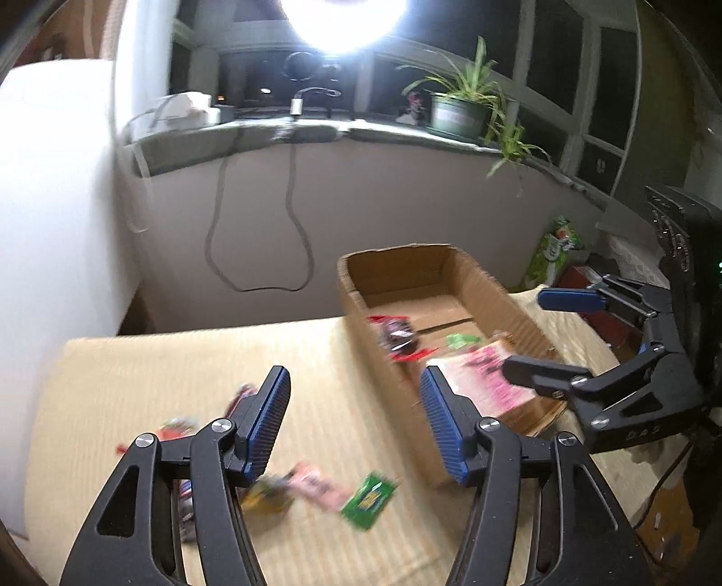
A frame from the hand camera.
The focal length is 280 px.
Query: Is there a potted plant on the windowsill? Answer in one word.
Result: Yes
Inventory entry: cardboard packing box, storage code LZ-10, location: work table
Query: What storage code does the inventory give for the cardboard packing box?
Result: The storage code is LZ-10.
Query: Between the beige striped mat at x=135, y=383 and the green bag at x=553, y=257, which is at greater depth? Tell me briefly.
Result: The green bag is further.
Query: What's the depth to the pink-and-white bread pack at x=478, y=379? Tell me briefly.
Result: Around 8.9 inches.
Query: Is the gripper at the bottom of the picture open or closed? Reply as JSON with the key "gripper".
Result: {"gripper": "open"}
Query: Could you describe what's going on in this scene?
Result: A robot gripper with blue pads is held over a table covered in a pale cloth, where several small colourful packets lie beside an open cardboard box with more packages in it. Another black robotic gripper reaches in from the right. Behind the table, a potted plant sits on a windowsill under a bright light.
Query: Ranking the potted plant at x=460, y=108 and the green packet at x=367, y=501 by distance from the camera, which comes out farther? Tell me briefly.
Result: That would be the potted plant.
Query: Say the depth of the pink packet at x=315, y=489. Tell me briefly.
Result: It's roughly 6.9 inches from the lens.
